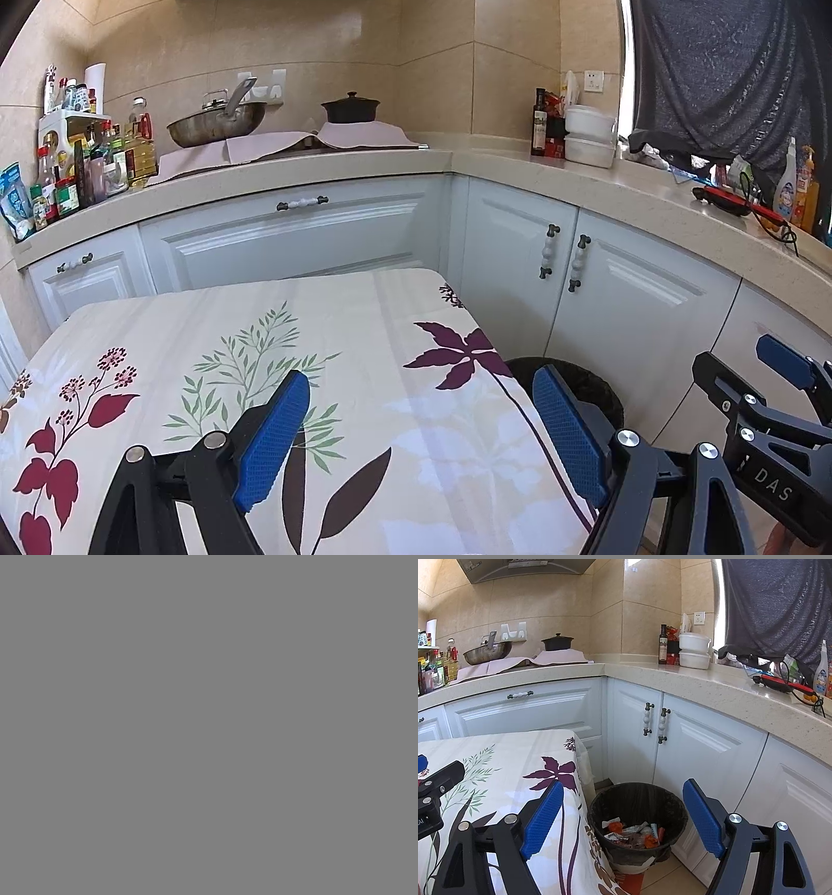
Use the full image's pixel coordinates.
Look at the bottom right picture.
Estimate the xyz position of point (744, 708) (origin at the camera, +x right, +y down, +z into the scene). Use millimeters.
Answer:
(237, -39, 305)

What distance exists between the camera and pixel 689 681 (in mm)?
419

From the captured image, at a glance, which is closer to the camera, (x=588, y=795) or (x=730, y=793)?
(x=730, y=793)

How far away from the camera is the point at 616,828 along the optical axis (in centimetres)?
50.3

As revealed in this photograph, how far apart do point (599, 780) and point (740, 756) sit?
895 mm

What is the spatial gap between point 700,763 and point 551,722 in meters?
0.67

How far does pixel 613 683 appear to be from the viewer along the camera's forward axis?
2.720ft

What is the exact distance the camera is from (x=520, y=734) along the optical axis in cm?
49.8

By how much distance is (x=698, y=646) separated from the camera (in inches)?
32.94

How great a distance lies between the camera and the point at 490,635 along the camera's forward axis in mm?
529

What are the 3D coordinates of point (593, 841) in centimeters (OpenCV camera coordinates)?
(-6.7, 23.7, 31.8)

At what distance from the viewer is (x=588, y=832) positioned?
307 millimetres

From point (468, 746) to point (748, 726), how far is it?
2.491ft

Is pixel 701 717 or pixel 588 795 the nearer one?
pixel 701 717

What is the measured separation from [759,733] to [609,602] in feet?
3.55

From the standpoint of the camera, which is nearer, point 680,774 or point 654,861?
point 654,861

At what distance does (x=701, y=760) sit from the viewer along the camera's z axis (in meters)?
0.47

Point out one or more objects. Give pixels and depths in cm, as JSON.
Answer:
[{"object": "white cabinets", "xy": [711, 751], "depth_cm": 43.2}, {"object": "trash bin", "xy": [670, 803], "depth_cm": 52.8}]
